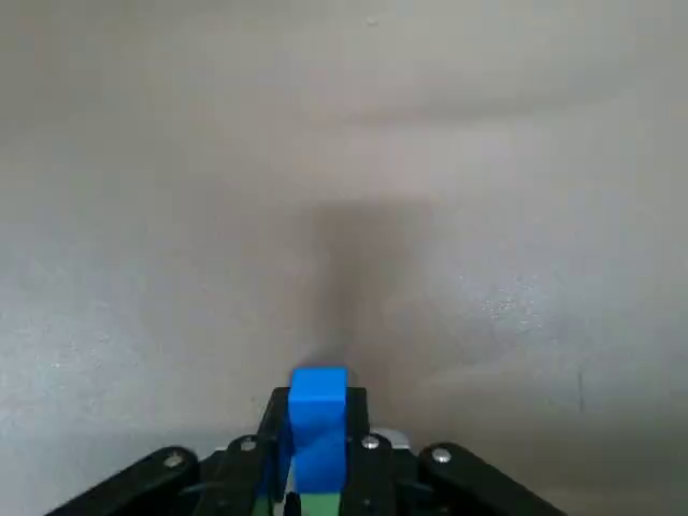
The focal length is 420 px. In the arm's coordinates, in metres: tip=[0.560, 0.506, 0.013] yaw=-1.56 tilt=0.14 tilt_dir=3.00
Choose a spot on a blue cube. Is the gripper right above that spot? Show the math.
Blue cube: pixel (318, 399)
Where the gripper would land: (322, 405)
Gap right in the image ≈ 0.000 m
Gap up in the image ≈ 0.015 m
Image right, in the arm's axes = (cos(yaw), sin(yaw)) = (cos(-1.56), sin(-1.56)) = (0.011, -1.000)
Image up, in the arm's axes = (-sin(yaw), cos(yaw)) = (1.000, 0.011)
Move = gap right × image right + gap up × image up = 0.000 × (0.011, -1.000) + 0.015 × (1.000, 0.011) = (0.015, 0.000) m
Target = tip + move = (0.560, 0.506) + (0.015, 0.000) = (0.575, 0.506) m
Length of the move = √(0.015² + 0.000²) = 0.015 m
Lined up (within 0.02 m)? 0.015 < 0.02, so yes
